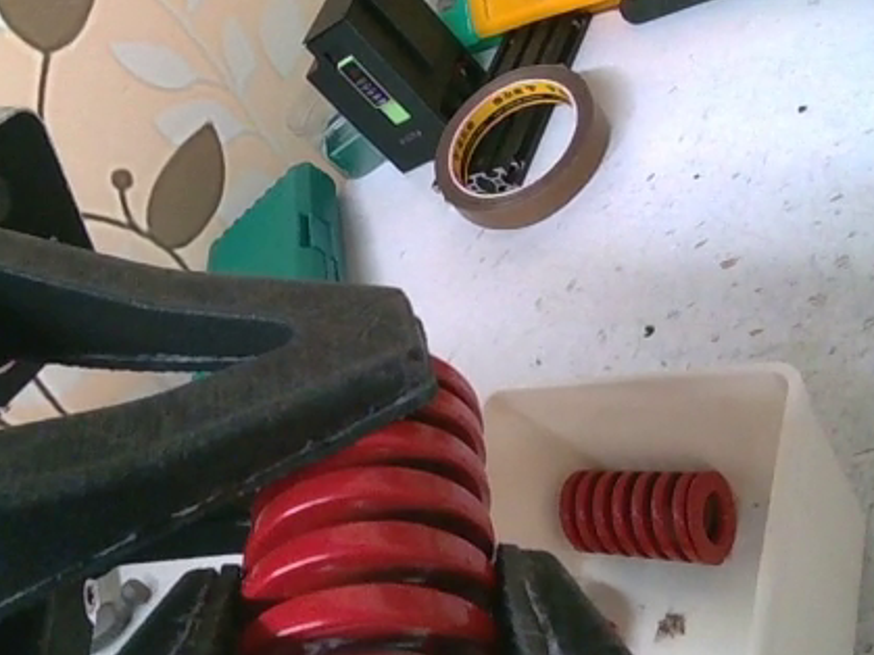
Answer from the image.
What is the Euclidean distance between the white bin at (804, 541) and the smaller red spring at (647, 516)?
7 centimetres.
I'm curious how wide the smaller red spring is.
3 centimetres.
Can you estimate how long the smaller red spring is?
6 centimetres.
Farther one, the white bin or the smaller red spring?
The smaller red spring.
